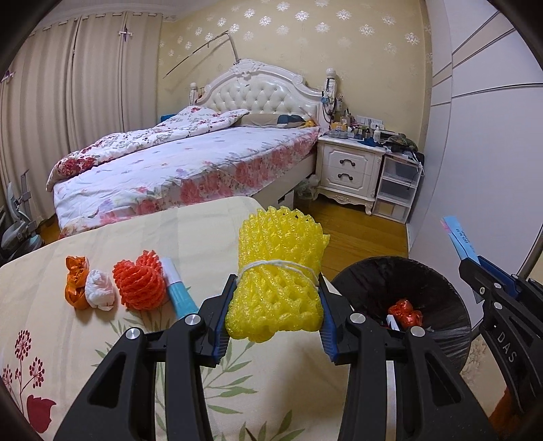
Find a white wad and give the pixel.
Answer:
(98,293)

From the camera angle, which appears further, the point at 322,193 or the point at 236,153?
the point at 322,193

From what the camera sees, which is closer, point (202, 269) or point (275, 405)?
point (275, 405)

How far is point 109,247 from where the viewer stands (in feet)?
0.838

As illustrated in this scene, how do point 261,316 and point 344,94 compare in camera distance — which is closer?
point 261,316

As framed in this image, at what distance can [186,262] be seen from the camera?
0.794 ft

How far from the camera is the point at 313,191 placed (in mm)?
1535

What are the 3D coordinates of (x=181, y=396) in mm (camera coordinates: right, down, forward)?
(-26, 47, 39)

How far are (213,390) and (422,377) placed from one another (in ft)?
0.478

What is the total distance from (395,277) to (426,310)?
0.105m

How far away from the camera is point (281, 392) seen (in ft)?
0.400

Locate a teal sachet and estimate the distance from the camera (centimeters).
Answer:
[178, 292], 19.4 centimeters

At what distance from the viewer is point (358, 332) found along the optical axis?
6.7 cm

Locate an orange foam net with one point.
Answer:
(141, 288)

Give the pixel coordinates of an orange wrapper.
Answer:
(76, 285)

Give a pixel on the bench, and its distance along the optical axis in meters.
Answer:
(210, 224), 0.313 meters

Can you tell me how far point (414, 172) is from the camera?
4.248 feet

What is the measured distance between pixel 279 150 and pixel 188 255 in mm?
929

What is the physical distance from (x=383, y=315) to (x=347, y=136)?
5.150ft

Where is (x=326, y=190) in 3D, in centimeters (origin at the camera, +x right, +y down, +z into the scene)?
(43.2, -31.1, 167.7)

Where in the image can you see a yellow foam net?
(278,268)

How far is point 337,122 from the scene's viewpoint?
1630mm

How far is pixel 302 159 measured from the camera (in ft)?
4.524
